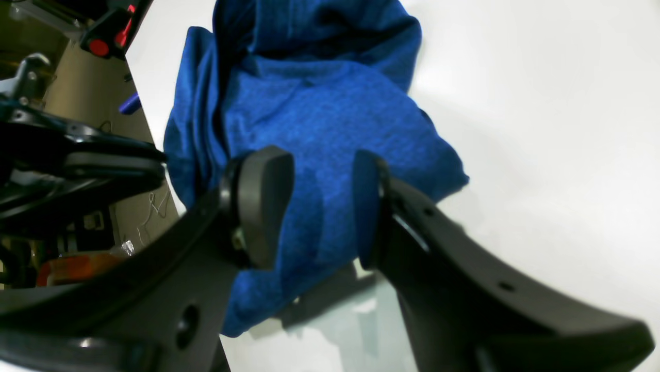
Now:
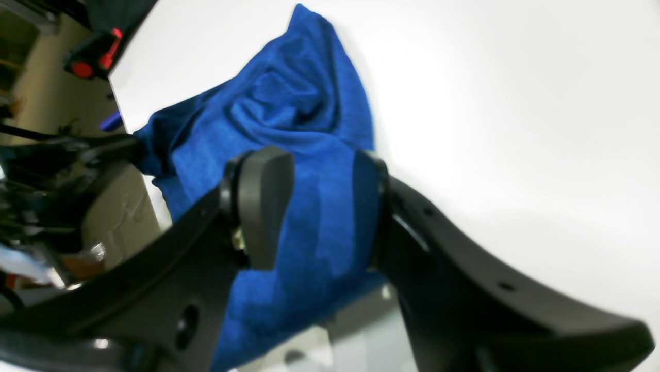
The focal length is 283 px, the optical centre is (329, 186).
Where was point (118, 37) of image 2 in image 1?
[132, 12]
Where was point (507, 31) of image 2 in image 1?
out of view
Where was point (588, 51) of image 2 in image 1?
out of view
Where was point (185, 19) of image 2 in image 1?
out of view
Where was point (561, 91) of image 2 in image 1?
out of view
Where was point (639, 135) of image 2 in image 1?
out of view
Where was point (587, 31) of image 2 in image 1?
out of view
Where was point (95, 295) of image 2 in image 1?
on the gripper
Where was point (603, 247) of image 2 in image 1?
out of view
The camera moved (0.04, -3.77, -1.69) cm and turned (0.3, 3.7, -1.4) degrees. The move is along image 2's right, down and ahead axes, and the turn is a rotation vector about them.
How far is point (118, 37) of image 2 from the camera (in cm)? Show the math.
In image 1: (132, 12)
Lens distortion: small
Without the rotation = (132, 12) rotated by (-0.3, -3.7, 1.4) degrees = (109, 0)
Disparity in y = 0 - 37 = -37 px
Pixels from centre = 0 - 186 = -186 px
Depth = (focal length × move down - pixels from centre × move ahead) / disparity = (283 × (-3.77) - (-186) × (-1.69)) / (-37) = (-1066.91 - 314.34) / (-37) = -1381.25 / (-37) = 37.3 cm
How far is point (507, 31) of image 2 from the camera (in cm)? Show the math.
In image 1: out of view, so can't triangulate
Depth by eye ≈ 15.1 cm
